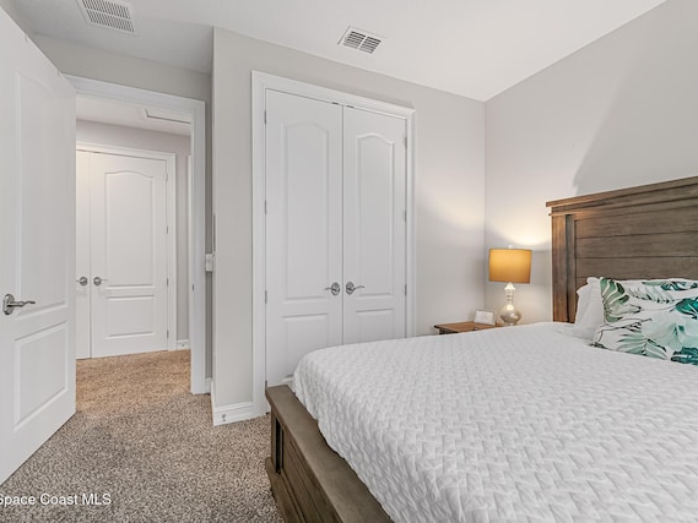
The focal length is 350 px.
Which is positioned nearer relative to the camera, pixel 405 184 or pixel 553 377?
pixel 553 377

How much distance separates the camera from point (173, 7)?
2.12m

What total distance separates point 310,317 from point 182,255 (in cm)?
238

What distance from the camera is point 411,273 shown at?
308cm

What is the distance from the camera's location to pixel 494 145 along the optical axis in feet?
10.9

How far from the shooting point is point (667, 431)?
2.83ft

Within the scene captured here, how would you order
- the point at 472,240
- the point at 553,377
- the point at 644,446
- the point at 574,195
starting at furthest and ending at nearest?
the point at 472,240 → the point at 574,195 → the point at 553,377 → the point at 644,446

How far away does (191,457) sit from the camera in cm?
187

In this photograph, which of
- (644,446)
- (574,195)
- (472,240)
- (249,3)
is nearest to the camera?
(644,446)

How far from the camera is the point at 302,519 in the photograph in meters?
1.22

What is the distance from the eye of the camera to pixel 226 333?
2.33m

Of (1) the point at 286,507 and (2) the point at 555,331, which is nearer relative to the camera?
(1) the point at 286,507

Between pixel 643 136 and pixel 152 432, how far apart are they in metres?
3.61

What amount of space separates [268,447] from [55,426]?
1.34 m

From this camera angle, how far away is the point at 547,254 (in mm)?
2831

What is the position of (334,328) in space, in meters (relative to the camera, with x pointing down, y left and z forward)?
(0.53, 0.12, 2.72)

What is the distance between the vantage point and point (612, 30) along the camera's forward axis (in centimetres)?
241

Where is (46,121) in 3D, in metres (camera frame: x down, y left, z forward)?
(-0.84, 1.83, 2.02)

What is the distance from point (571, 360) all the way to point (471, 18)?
7.18ft

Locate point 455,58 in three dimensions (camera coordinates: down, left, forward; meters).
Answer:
(-1.60, -0.84, 2.75)

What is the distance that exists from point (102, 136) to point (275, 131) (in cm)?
264

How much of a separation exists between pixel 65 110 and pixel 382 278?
8.39ft

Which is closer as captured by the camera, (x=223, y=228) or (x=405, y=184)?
(x=223, y=228)
